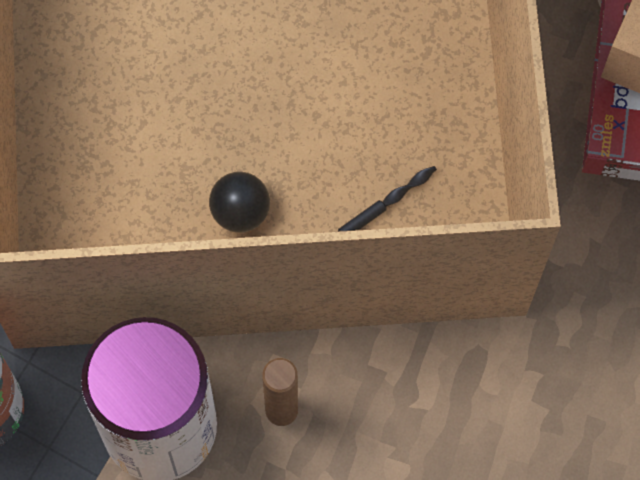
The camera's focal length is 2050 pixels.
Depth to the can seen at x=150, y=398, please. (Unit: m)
Roughly 1.063 metres

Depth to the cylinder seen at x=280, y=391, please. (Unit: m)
Roughly 1.101 metres

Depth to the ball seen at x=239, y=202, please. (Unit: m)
Roughly 1.184 metres

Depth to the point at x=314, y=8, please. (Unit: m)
Roughly 1.259 metres

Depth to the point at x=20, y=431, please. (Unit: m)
Roughly 1.181 metres

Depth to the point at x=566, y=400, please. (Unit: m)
Roughly 1.189 metres

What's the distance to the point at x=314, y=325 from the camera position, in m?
Roughly 1.193 metres

